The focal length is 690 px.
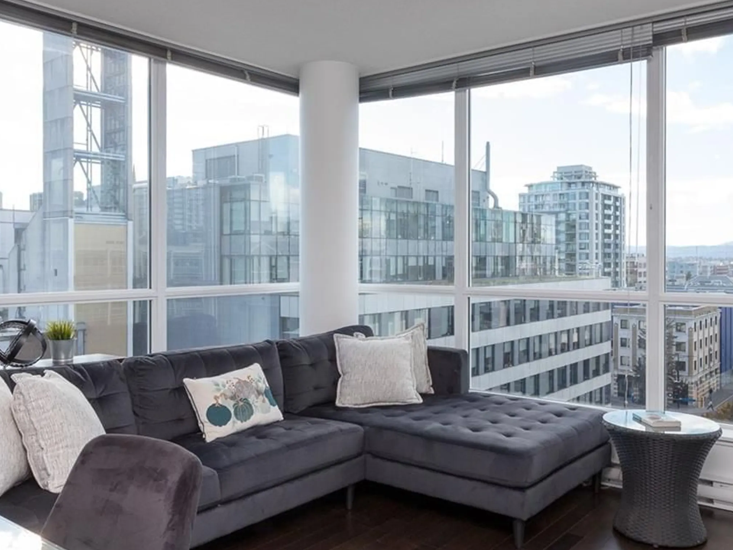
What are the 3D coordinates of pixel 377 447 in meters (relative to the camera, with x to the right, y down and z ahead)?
(0.06, 0.92, 3.62)

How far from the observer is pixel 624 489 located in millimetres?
3233

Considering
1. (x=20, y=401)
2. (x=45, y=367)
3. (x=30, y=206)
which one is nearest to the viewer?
(x=20, y=401)

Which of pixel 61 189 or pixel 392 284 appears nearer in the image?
pixel 61 189

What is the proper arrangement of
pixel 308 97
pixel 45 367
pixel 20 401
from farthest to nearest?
pixel 308 97 > pixel 45 367 > pixel 20 401

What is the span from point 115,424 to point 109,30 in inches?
90.5

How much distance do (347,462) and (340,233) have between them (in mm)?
1834

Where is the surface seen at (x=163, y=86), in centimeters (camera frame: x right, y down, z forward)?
(-126, -116, 440)

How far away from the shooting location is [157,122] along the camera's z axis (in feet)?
14.3

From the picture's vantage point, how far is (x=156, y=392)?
3379 mm

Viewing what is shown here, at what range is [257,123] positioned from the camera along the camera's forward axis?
5.08 m

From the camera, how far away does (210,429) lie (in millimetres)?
3355

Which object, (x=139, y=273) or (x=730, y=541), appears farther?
(x=139, y=273)

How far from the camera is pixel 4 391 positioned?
8.82 ft

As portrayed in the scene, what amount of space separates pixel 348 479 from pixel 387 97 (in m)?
2.84

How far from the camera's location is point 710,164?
3.86m

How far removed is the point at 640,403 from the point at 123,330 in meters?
3.14

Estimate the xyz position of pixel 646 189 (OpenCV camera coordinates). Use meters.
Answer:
(1.63, -0.49, 4.00)

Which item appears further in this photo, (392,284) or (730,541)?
(392,284)

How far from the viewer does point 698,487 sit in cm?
354

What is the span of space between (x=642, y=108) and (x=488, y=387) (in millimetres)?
2007

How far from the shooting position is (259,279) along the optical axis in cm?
497

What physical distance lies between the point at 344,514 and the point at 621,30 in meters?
3.12
